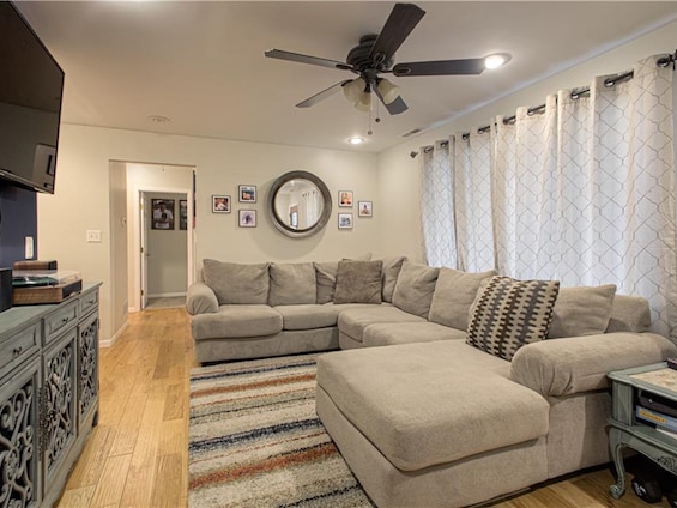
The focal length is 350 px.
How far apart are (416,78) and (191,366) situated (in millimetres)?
3086

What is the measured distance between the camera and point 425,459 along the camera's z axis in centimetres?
131

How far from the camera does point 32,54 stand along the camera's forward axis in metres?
1.58

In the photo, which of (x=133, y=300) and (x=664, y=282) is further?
(x=133, y=300)

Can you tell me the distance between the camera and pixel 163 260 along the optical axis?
696cm

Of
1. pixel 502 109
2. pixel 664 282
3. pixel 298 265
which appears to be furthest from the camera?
pixel 298 265

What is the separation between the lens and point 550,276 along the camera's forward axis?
257 cm

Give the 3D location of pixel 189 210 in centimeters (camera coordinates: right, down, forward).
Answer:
(-266, -78, 613)

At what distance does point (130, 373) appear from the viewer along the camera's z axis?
2.98m

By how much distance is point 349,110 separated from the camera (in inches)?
126

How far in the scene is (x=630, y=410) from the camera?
63.1 inches

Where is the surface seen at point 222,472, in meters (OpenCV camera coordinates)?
(-0.58, 1.09, 1.72)

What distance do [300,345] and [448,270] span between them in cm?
160

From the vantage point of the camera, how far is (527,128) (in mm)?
2684

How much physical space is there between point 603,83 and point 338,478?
2718 millimetres

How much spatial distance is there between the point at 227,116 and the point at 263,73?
3.38 feet

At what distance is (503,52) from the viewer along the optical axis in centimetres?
224

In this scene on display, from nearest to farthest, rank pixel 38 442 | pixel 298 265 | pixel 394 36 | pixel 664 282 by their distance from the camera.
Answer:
pixel 38 442 → pixel 394 36 → pixel 664 282 → pixel 298 265

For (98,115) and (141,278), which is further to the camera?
(141,278)

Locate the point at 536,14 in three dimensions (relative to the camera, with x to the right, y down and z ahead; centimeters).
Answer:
(104, -126, 187)

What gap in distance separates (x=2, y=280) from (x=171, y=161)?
117 inches

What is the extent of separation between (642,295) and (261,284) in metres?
3.14
